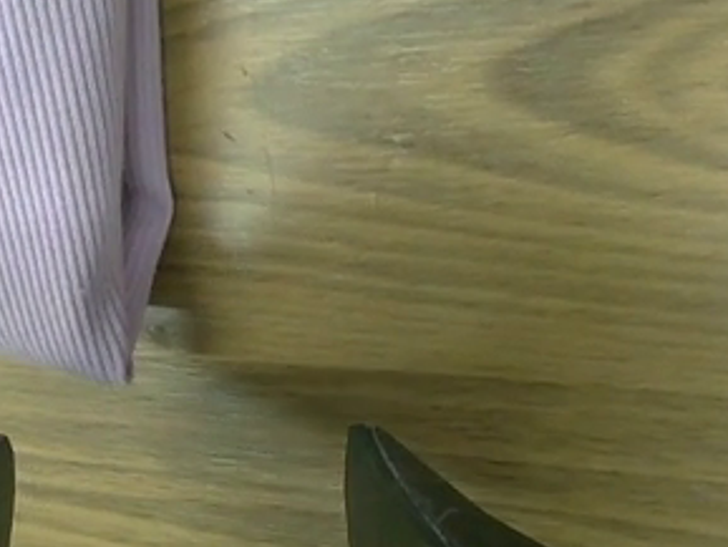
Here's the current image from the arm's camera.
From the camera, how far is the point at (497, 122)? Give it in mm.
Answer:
Estimated at 139mm.
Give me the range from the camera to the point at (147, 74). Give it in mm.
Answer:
Depth: 147mm.
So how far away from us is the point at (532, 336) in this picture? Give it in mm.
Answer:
I'd say 147mm.
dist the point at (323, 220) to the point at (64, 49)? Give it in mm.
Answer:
roughly 45mm
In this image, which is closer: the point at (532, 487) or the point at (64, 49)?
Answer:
The point at (64, 49) is closer to the camera.
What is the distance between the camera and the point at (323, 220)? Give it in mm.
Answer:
150mm or so.
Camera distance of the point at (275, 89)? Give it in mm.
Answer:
Maybe 146mm.
